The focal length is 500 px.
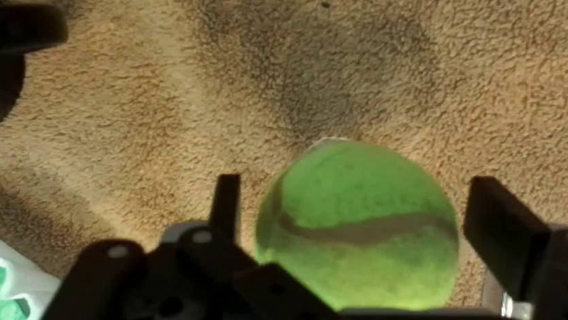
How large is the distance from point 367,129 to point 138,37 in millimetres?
116

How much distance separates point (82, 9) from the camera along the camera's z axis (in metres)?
0.23

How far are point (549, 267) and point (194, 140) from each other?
17.1 cm

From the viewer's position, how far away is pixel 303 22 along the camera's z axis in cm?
22.5

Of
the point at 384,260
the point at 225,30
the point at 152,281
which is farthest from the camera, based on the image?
the point at 225,30

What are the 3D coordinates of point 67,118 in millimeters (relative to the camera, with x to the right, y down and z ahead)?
(-106, -20, 240)

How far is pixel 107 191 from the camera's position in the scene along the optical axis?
0.25m

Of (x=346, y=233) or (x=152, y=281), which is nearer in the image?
(x=152, y=281)

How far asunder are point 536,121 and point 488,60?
3.7cm

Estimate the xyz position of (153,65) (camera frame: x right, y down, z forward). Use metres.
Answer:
(-0.062, -0.045, 0.233)

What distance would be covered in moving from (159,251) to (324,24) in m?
0.14

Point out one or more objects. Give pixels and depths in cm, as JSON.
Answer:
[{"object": "tennis ball", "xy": [359, 253], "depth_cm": 13.8}]

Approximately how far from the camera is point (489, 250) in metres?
0.15

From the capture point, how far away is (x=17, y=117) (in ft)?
0.79

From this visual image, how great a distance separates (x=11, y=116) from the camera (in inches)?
9.53

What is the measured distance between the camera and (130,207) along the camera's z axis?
25.0 cm

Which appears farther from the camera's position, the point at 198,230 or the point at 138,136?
the point at 138,136

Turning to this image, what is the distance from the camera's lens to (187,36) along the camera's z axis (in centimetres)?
22.5
